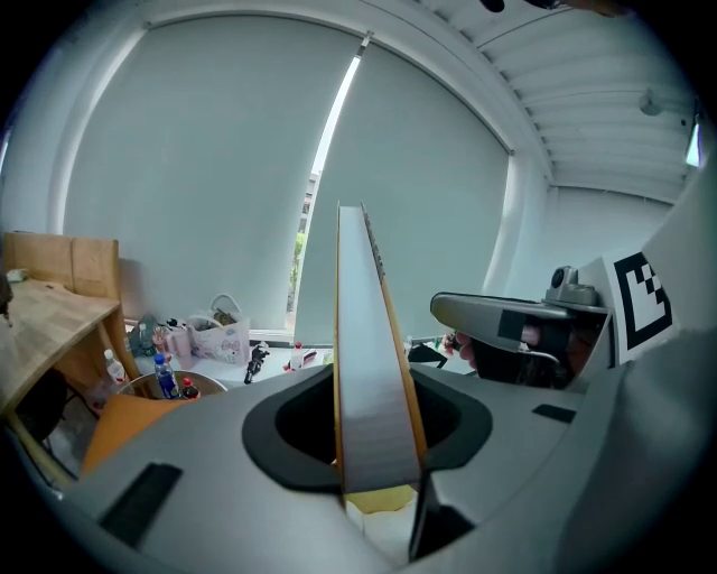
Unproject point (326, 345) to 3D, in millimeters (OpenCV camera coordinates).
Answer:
(-216, 376, 1002)

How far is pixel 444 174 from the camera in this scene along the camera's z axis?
995mm

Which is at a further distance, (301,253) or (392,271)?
(392,271)

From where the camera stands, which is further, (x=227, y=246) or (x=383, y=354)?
(x=227, y=246)

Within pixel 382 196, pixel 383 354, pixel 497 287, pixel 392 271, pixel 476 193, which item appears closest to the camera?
pixel 383 354

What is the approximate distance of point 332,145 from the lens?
2.263 ft

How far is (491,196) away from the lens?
1.28m

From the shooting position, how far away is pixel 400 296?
3.690 feet

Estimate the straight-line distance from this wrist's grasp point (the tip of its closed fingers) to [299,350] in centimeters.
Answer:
76.6

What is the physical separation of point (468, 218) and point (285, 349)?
1.68 m

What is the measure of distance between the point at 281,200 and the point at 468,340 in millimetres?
902

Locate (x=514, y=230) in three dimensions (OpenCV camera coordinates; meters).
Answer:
(1.593, -0.571, 1.366)

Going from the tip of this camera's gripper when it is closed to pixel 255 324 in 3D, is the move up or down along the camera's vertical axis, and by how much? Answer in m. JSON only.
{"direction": "down", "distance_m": 0.178}

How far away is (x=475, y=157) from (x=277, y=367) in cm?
211.8

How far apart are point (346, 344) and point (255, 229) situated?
0.87 metres

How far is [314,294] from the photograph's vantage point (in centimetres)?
87.6

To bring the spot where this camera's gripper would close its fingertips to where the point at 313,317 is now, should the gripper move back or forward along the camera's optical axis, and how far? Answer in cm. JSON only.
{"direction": "forward", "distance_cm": 80.0}

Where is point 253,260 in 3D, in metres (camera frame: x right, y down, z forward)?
(-0.549, -0.125, 0.775)

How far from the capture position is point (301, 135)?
65.2 centimetres

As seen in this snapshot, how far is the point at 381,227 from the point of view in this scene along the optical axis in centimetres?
92.4

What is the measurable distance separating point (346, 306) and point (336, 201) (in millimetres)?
813

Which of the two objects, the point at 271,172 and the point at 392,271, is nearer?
the point at 271,172

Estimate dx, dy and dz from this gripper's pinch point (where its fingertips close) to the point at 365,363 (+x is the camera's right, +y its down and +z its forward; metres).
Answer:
(-0.006, -0.011, -0.024)

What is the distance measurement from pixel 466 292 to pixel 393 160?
1.30m

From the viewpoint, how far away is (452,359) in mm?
1334

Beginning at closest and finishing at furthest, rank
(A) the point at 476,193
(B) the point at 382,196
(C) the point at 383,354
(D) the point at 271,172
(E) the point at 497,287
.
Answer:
1. (C) the point at 383,354
2. (D) the point at 271,172
3. (B) the point at 382,196
4. (A) the point at 476,193
5. (E) the point at 497,287

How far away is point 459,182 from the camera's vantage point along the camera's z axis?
3.520 feet
